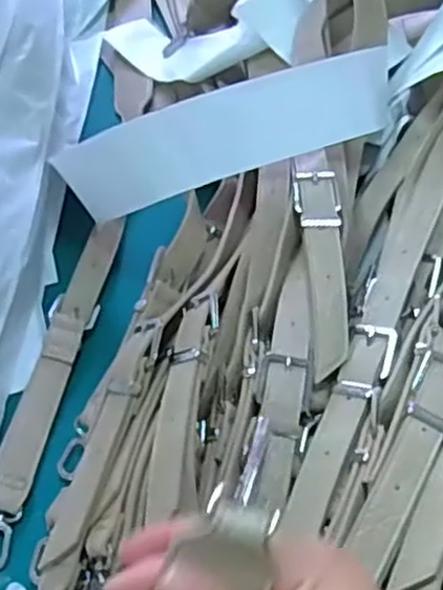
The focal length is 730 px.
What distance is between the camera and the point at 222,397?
1.530 ft

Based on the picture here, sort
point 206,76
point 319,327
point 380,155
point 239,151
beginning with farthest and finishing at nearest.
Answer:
point 206,76
point 380,155
point 239,151
point 319,327

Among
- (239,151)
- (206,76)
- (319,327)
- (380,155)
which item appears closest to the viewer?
(319,327)

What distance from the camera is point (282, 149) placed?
1.866ft

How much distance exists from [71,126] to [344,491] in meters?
0.465

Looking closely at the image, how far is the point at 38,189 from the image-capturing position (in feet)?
1.953

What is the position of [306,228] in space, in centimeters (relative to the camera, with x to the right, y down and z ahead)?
(5.9, -4.6, 51.3)

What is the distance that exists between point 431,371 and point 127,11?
59.3 centimetres

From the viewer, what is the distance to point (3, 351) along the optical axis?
20.84 inches

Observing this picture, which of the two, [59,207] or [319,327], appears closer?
[319,327]

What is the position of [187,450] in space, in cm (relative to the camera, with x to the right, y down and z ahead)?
(-2.0, 9.0, 41.8)

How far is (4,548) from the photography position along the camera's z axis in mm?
459

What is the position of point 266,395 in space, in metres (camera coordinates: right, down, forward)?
(0.028, 0.062, 0.451)

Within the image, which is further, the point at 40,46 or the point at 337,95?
the point at 40,46

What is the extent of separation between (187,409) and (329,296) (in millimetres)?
125

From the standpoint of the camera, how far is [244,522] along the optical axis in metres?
0.250

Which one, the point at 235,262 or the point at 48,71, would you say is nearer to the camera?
the point at 235,262

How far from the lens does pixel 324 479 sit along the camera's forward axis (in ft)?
1.397

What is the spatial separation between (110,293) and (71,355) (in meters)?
0.068

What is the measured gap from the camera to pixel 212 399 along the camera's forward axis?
1.526ft

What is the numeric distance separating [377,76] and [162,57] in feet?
0.897

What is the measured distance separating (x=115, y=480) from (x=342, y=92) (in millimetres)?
344

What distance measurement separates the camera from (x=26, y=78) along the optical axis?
629 millimetres
